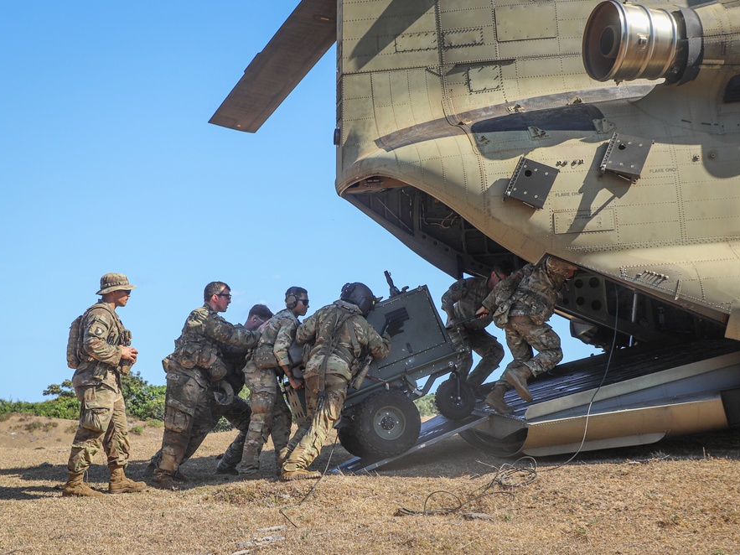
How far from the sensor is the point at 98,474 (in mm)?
9454

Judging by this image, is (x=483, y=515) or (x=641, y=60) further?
(x=641, y=60)

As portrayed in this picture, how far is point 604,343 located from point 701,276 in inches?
119

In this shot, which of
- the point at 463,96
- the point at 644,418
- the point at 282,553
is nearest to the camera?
the point at 282,553

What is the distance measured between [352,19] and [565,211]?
11.0 feet

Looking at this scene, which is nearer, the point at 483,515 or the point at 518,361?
the point at 483,515

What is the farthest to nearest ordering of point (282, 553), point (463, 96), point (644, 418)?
point (463, 96)
point (644, 418)
point (282, 553)

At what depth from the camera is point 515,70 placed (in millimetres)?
9001

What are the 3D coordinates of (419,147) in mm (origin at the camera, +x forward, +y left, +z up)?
(8351, -530, 1395)

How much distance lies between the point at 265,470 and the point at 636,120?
5775 millimetres

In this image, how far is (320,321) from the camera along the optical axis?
326 inches

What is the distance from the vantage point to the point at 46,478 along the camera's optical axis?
941 centimetres

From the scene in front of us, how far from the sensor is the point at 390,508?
6568mm

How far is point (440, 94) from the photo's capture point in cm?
900

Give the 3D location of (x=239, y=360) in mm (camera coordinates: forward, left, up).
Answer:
(9438, 1574, -1005)

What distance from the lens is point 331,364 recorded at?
798 centimetres

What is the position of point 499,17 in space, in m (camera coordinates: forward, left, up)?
(8.99, -1.49, 3.00)

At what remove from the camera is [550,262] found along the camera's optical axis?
26.9ft

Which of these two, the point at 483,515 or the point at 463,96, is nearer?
the point at 483,515

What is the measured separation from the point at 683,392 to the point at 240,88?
677 cm

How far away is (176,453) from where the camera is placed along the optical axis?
8.75 metres

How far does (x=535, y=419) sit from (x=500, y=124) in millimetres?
3160

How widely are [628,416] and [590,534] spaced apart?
7.57ft
